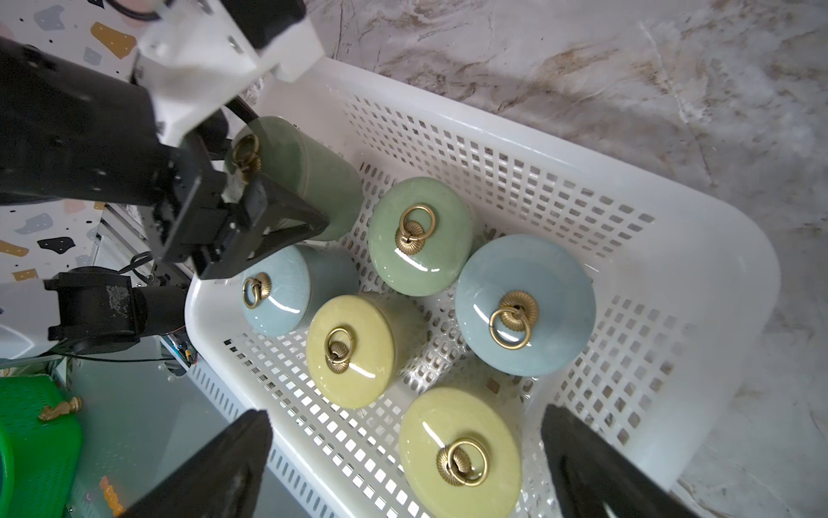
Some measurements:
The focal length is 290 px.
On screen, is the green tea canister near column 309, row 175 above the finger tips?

Yes.

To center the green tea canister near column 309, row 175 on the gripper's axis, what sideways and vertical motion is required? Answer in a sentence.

The gripper is lined up with the green tea canister near column 309, row 175 once it moves 6.7cm left and 4.7cm up.

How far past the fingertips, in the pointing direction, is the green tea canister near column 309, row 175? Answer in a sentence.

The forward distance from the fingertips along the gripper's pointing direction to the green tea canister near column 309, row 175 is 13.3cm.

